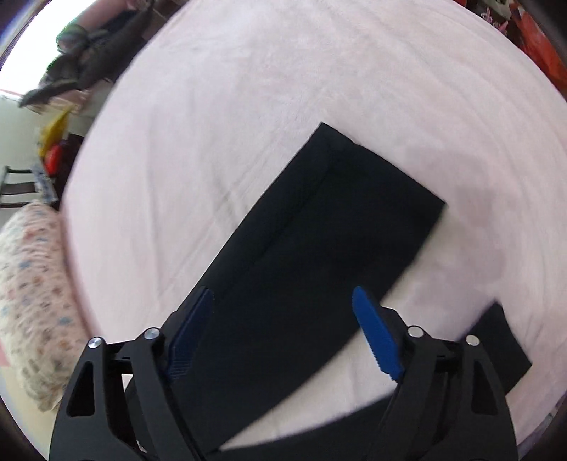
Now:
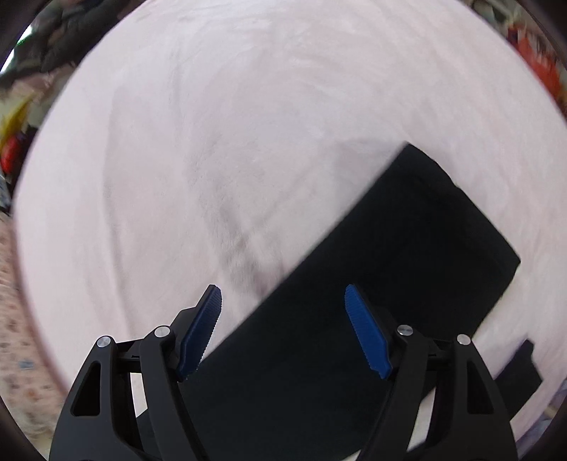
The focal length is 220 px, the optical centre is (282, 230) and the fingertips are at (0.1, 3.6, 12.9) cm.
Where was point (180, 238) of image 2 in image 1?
[193, 199]
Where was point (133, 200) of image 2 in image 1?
[166, 180]
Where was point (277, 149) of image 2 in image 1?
[247, 141]
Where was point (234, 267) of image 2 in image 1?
[221, 212]
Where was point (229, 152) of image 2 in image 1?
[221, 145]
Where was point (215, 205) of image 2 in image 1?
[212, 177]
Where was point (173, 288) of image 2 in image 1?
[187, 233]
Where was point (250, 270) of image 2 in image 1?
[229, 213]
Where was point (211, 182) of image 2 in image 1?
[210, 164]
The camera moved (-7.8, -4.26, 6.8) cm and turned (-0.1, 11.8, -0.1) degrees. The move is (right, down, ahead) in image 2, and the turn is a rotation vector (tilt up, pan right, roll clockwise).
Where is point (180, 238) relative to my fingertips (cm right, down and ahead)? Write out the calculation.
Same point in image 1: (193, 199)
Lens distortion: too large to triangulate
Estimated depth ≈ 14.6 cm
Right of the camera ≈ -7.3 cm
Down from the camera ≈ 0.5 cm
Offset = (right, down, depth) − fingertips = (-7.3, 0.5, 14.6) − (0.1, 3.6, 12.9) = (-7.4, -3.1, 1.7) cm
Between the fingers? no
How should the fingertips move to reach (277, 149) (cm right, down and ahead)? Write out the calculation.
Same point in image 1: (247, 141)
Lens distortion: small
With the camera's turn undone = (247, 141) rotated by (0.1, -11.8, 0.1) degrees = (198, 135)
Parallax in x = 198 − 277 = -79 px
Pixels from centre = 198 − 282 = -84 px
Depth = (focal length × move right − pixels from centre × move ahead) / parallax = (220 × (-7.8) − (-84) × 6.8) / (-79) = (-1716 − (-571.2)) / (-79) = -1144.8 / (-79) = 14.5 cm
Right of the camera ≈ -0.4 cm
Down from the camera ≈ -5.6 cm
Offset = (right, down, depth) − fingertips = (-0.4, -5.6, 14.5) − (0.1, 3.6, 12.9) = (-0.5, -9.2, 1.6) cm
Between the fingers? no
